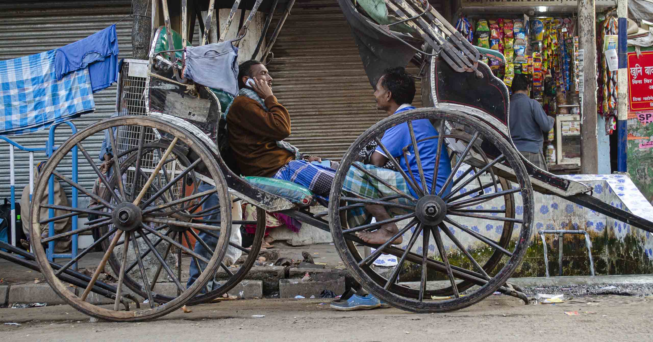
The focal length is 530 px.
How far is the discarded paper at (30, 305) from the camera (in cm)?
459.0
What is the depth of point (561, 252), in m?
4.715
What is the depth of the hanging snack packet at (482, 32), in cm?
715.6
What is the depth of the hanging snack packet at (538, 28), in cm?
726.2
